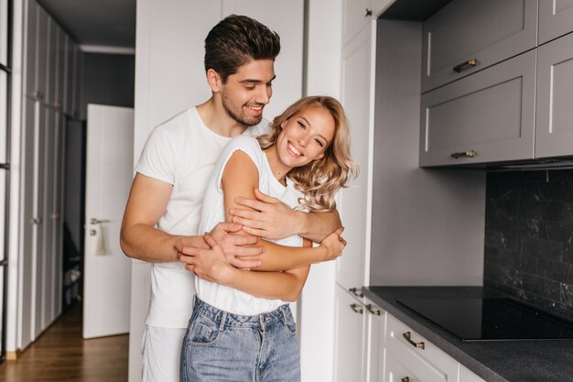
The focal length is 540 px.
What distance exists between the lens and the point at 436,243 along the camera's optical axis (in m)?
2.56

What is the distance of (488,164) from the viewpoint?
207cm

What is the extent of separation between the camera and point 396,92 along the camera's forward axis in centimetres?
255

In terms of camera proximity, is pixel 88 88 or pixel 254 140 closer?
pixel 254 140

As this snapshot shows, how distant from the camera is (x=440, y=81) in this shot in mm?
2361

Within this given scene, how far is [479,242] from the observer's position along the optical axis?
2.61 metres

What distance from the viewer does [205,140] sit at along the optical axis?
1699 mm

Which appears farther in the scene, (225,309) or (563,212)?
(563,212)

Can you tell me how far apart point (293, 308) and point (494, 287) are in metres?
1.13

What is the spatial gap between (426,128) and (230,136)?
1133 millimetres

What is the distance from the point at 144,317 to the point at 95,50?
4102 millimetres

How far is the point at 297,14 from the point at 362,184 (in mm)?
1215

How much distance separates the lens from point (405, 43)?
2553mm

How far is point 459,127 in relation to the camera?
221cm

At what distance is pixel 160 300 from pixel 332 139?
0.75 meters

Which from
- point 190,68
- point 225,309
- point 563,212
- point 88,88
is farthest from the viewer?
point 88,88

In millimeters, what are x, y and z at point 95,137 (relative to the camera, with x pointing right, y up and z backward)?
(-1672, 465, -4719)

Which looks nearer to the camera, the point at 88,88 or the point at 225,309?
the point at 225,309

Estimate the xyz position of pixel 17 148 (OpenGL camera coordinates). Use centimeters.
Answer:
(-201, 32, -404)

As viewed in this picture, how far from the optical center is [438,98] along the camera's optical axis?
238 cm

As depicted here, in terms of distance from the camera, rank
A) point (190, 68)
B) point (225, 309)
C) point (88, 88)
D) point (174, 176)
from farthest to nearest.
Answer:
point (88, 88) → point (190, 68) → point (174, 176) → point (225, 309)

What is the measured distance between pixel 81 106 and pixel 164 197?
16.3 feet

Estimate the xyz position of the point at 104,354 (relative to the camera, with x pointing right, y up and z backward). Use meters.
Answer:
(-1.46, -1.31, -4.32)
